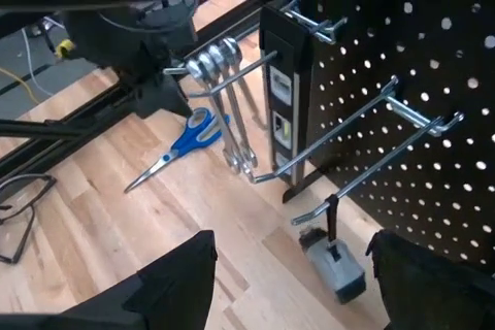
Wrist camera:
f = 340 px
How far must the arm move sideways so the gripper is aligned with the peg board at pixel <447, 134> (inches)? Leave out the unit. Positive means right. +4.4
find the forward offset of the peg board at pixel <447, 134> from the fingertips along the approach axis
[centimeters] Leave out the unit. 12.8
